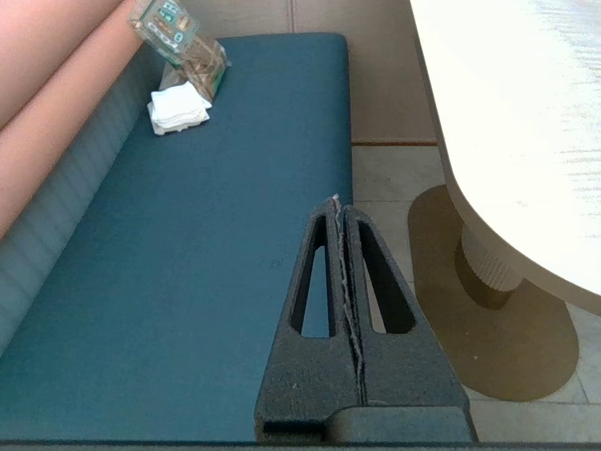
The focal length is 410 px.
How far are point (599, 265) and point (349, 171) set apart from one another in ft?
2.00

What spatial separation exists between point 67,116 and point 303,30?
93.3 cm

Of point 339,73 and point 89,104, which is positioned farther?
point 339,73

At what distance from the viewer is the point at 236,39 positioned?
4.332ft

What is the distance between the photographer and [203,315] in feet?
2.07

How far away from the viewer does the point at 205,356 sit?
1.918 feet

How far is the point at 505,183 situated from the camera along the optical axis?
1.158ft

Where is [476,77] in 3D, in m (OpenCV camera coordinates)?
(0.205, -0.172, 0.476)

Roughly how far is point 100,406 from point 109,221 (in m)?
0.37

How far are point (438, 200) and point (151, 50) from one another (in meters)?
1.01

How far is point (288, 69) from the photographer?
1.16 meters

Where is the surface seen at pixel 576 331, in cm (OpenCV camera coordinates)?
(74.0, 28.5, 108.1)

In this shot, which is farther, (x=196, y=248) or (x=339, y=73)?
(x=339, y=73)

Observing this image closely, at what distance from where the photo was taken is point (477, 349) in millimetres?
1054

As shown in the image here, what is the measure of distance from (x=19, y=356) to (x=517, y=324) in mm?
1126

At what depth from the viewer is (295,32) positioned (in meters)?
1.39

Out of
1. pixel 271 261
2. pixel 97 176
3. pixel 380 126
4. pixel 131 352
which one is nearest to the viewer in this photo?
pixel 131 352

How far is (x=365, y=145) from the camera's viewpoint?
1.70 meters

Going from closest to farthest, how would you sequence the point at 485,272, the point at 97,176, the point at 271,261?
1. the point at 271,261
2. the point at 97,176
3. the point at 485,272

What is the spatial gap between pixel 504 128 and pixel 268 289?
0.41 m

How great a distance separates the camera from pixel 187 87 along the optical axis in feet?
3.39

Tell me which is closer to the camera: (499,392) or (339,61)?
(499,392)

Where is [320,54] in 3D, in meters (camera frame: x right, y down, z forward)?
(0.059, -0.511, 1.221)
